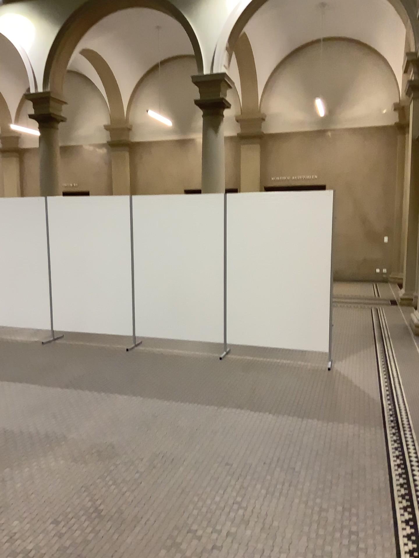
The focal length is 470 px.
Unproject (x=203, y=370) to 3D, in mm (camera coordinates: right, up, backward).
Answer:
(-58, -1002, -4770)

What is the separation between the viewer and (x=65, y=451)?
3.22m

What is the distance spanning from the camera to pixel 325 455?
3162 millimetres

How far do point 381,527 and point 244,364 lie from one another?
2612 millimetres

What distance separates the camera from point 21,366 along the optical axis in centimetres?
481

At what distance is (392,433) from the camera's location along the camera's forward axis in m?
3.47

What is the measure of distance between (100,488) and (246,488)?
2.85ft

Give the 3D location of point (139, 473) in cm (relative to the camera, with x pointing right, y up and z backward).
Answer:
(-44, -127, -294)

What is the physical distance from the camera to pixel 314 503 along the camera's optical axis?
2.60 meters

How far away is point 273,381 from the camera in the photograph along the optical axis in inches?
177

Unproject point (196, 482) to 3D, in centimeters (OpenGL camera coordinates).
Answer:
(-7, -128, -285)

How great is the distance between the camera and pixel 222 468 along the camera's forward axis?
3.00 m

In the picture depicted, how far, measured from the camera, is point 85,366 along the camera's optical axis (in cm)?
484

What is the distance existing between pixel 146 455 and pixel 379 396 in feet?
7.10

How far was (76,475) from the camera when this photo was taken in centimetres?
292
